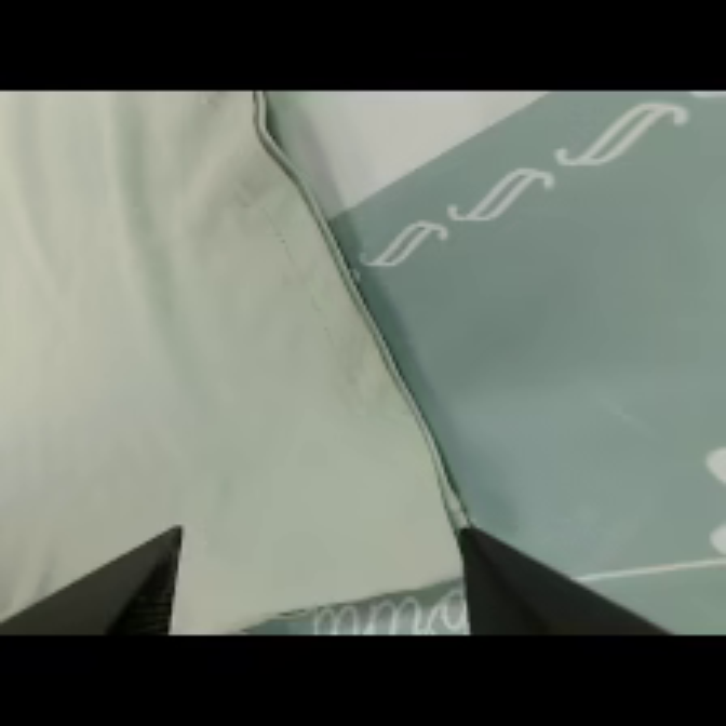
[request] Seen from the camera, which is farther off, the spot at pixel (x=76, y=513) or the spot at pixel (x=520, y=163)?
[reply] The spot at pixel (x=76, y=513) lies farther out.
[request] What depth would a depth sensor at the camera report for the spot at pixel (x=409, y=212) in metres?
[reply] The depth is 0.241 m.
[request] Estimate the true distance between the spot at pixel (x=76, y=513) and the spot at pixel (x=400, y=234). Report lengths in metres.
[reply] Roughly 0.247 m.
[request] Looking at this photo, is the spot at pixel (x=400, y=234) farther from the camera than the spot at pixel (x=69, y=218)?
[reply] No
